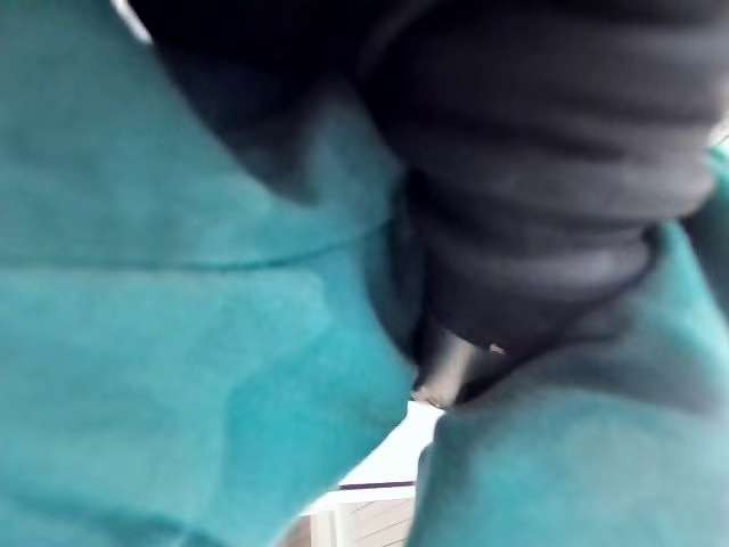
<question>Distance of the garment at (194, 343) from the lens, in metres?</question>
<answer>0.056 metres</answer>
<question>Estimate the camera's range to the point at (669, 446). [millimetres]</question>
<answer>59 millimetres</answer>
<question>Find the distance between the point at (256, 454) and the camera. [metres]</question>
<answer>0.062 metres</answer>
